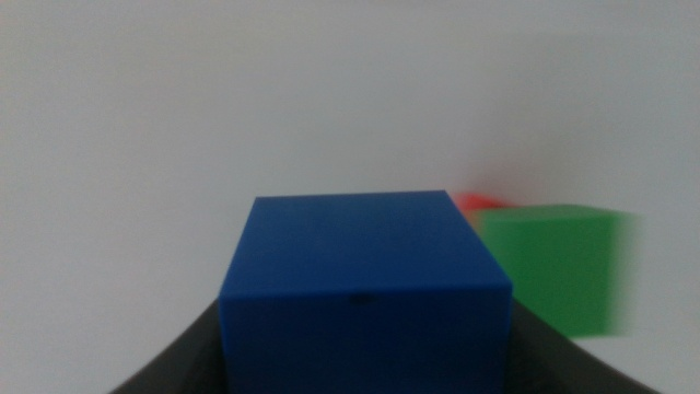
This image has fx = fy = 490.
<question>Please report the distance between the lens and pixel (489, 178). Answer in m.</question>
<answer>0.292 meters</answer>
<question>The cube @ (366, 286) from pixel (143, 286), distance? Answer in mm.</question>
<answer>238 millimeters</answer>
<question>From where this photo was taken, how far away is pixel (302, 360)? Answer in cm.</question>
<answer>9.4 centimeters</answer>
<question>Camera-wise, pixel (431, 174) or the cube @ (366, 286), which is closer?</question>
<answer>the cube @ (366, 286)</answer>
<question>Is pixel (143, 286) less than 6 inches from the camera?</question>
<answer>no</answer>
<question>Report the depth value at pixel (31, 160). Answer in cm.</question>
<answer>28.2 centimeters</answer>
